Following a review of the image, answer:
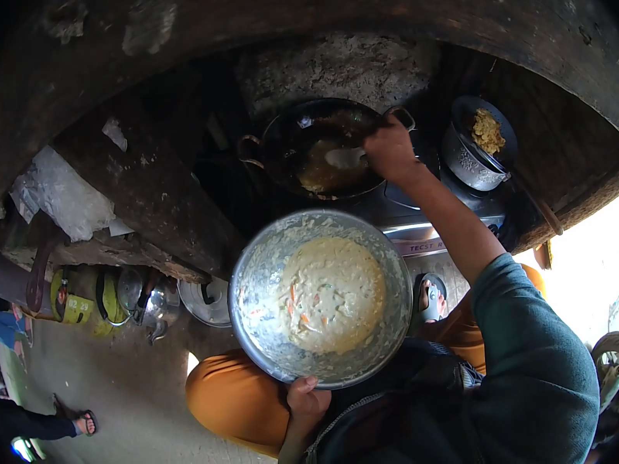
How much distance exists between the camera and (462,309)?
328mm

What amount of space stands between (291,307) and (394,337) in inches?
6.12

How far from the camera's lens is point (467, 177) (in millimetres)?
473

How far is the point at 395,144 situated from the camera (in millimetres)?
298

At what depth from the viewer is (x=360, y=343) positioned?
12.44 inches

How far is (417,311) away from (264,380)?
1.579ft

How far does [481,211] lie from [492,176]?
112mm

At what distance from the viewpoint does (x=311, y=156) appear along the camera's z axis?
0.53m

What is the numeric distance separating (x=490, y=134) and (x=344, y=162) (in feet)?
1.23

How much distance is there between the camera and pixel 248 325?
27.7 cm

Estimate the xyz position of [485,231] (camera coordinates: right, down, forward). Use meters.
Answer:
(0.216, 0.000, 0.236)

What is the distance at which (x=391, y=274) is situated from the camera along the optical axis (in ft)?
1.09

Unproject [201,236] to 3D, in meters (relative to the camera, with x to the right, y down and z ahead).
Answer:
(-0.128, 0.006, 0.263)

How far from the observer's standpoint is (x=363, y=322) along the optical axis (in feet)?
1.08

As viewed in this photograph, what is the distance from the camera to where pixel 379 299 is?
1.112 feet

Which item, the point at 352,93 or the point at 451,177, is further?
the point at 352,93

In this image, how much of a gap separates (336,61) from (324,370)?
714 mm

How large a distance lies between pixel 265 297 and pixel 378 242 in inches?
7.27

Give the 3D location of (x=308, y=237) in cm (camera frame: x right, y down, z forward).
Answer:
(-0.2, 0.9, 37.3)
